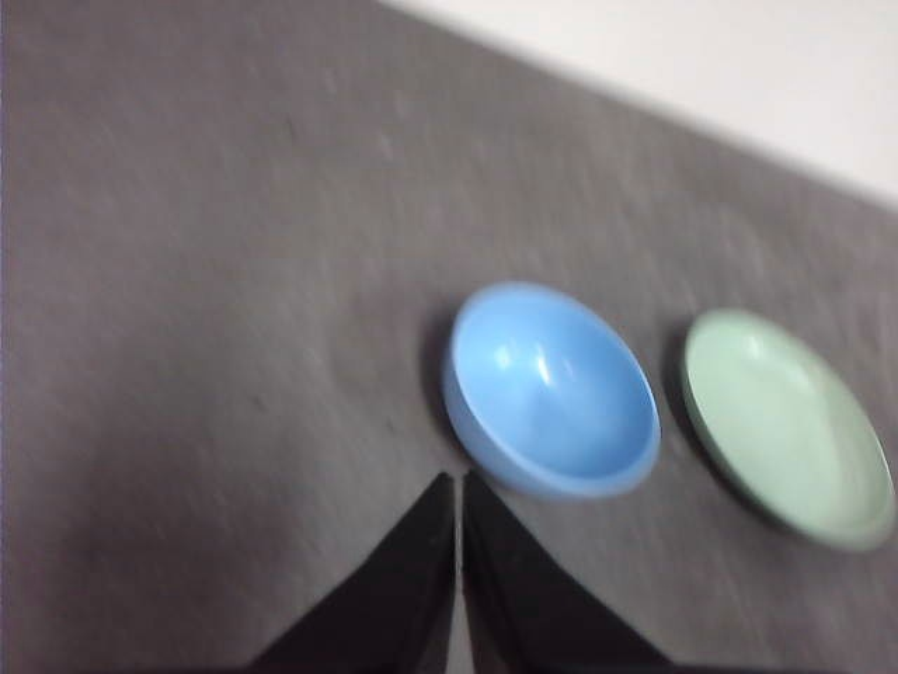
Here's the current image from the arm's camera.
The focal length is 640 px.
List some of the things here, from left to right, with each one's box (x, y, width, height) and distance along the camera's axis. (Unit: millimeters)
- blue bowl: [443, 284, 218, 213], 410 mm
- green plate: [683, 310, 212, 240], 521 mm

